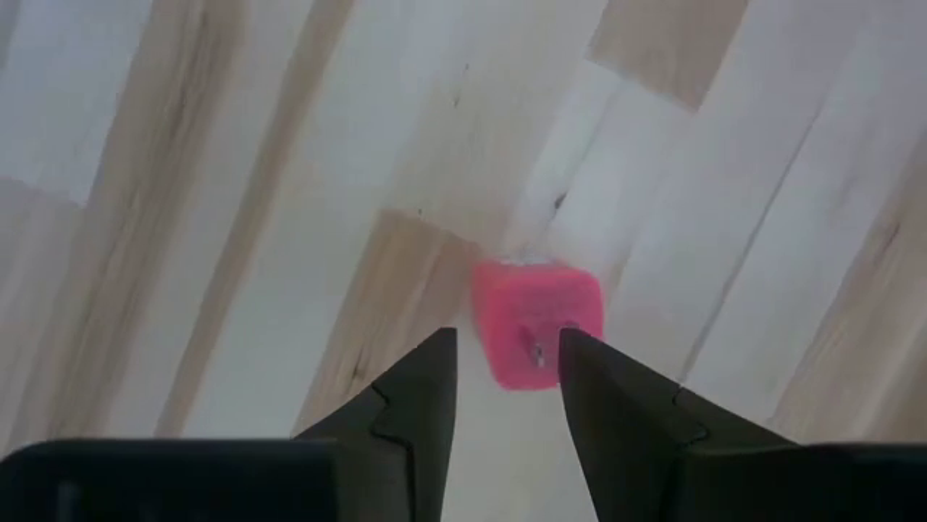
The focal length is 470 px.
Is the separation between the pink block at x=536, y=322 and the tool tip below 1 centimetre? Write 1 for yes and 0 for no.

0

